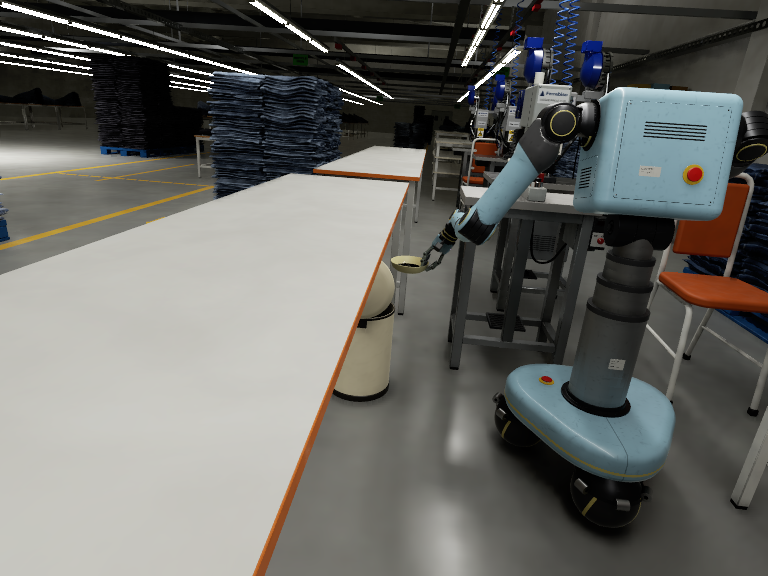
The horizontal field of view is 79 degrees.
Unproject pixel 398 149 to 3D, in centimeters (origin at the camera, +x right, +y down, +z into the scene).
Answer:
(14.0, -133.5, 450.5)

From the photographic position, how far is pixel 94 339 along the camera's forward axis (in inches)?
20.74

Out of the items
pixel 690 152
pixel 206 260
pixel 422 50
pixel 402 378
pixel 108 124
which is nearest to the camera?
pixel 206 260

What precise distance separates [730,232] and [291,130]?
134.96 inches

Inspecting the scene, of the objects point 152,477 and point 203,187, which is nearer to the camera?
point 152,477

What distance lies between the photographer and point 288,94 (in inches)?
161.78

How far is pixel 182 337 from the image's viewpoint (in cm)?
54.6

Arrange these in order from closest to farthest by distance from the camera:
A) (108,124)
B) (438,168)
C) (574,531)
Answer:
(574,531), (438,168), (108,124)

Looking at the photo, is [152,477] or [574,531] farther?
[574,531]

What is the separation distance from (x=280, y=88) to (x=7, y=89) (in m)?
25.34

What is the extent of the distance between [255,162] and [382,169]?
2.20 m

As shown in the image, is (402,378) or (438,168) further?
(438,168)

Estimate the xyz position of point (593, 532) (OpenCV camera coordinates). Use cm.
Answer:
(57.0, 66.5, 127.1)

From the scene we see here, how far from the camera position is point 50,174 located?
21.230ft

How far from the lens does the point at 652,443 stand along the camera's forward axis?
123.5cm

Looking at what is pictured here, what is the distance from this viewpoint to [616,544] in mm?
1238

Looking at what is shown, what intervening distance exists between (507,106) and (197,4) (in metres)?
19.51

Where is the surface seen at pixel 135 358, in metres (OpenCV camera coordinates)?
(-0.262, 0.074, 0.494)

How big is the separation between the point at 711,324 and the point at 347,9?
767.17 inches

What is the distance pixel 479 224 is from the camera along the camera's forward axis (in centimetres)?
133.5

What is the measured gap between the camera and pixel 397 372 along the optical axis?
6.592ft

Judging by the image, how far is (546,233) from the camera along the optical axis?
8.897 ft

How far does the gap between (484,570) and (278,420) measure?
986 mm
